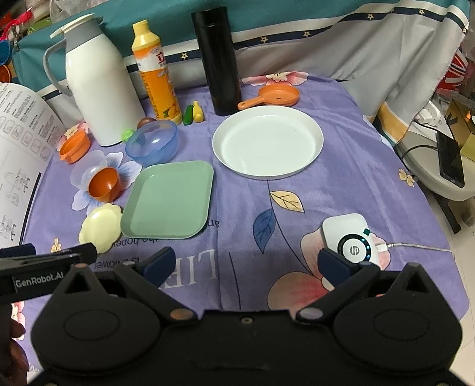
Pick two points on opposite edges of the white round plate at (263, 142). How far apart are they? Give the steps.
Real size ≈ 18.7 cm
Edge pixels: (212, 142), (323, 142)
Size in pixels = 323 - 212 = 111 px
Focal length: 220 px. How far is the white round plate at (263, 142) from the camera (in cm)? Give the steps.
Depth = focal length * real size / size in pixels = 220 * 18.7 / 111 = 37.1 cm
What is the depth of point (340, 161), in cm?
33.0
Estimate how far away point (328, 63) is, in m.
0.458
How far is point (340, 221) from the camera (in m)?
0.251
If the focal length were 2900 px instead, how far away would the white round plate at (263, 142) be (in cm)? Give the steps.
Depth = focal length * real size / size in pixels = 2900 * 18.7 / 111 = 488.6 cm
